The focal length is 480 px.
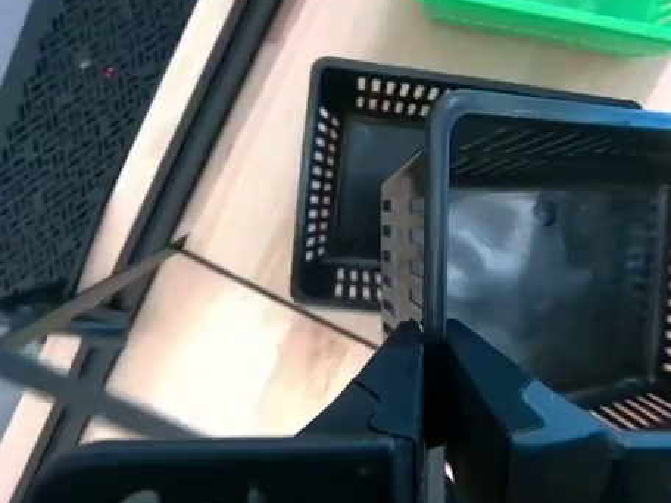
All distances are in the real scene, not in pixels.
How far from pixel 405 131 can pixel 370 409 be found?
229 mm

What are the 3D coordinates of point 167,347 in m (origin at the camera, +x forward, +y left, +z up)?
(0.331, 0.112, -0.065)

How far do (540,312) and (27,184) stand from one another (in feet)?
2.030

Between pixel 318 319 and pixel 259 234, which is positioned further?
pixel 318 319

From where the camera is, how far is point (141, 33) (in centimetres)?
57.5

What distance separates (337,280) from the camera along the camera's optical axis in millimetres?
250

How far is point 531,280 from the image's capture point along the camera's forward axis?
0.583ft

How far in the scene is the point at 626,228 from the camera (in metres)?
0.183

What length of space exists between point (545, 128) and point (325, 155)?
15.1 cm

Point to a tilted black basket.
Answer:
(612, 271)

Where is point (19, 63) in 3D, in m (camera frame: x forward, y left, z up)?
(0.584, 0.360, 0.215)

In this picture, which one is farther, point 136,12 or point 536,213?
point 136,12

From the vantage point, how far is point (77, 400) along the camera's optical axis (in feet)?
1.071

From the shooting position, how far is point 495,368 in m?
0.077

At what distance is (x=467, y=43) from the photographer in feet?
0.861

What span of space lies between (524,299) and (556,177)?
1.87 inches

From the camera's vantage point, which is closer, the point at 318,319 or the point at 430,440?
the point at 430,440

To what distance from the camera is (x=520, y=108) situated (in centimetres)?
9.8
